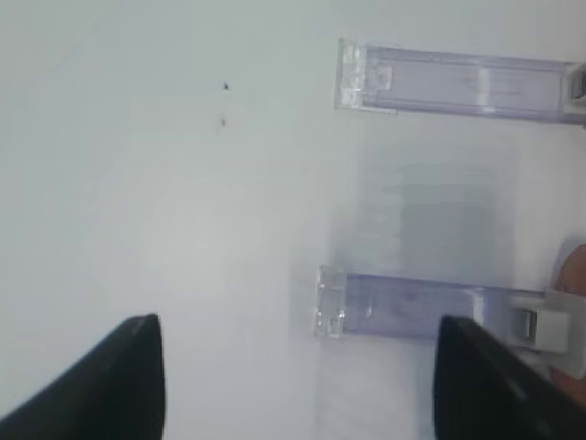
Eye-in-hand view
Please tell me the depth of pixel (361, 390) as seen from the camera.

36.0 cm

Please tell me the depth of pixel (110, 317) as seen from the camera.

36.4 cm

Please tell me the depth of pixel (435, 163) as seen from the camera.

35.7 cm

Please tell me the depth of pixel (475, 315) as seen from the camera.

35.6 cm

